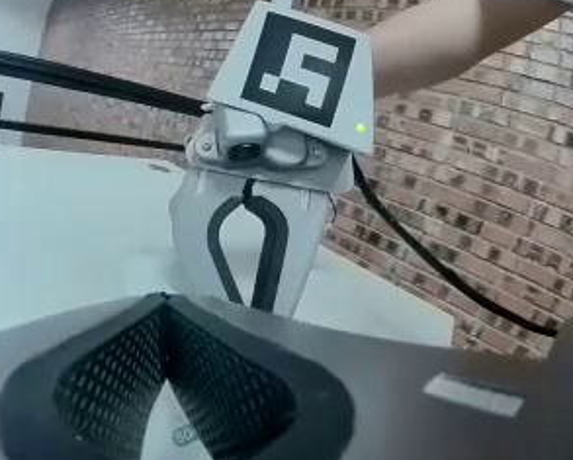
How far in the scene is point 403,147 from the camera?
3.735ft

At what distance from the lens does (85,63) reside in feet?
7.866

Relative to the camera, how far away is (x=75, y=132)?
2.693 ft

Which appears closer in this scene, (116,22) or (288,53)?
(288,53)

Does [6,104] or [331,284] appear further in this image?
[6,104]

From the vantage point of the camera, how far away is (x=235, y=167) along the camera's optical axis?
0.581ft

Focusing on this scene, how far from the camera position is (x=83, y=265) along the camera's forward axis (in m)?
0.271

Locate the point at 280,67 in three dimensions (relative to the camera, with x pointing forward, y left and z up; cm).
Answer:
(15.1, -0.2, 8.7)

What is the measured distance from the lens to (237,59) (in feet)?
0.480

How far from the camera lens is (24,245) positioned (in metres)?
0.240

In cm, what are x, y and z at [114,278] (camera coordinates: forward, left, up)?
(28.2, 17.5, -6.0)

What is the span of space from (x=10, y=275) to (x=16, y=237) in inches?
2.72

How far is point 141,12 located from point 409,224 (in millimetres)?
2458

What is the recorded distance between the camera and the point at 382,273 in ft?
4.088

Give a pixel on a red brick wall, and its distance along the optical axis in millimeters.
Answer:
(440,143), 1073 millimeters

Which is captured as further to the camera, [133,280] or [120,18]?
[120,18]

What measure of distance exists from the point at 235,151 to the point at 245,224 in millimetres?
418

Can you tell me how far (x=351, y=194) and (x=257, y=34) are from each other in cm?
114.7
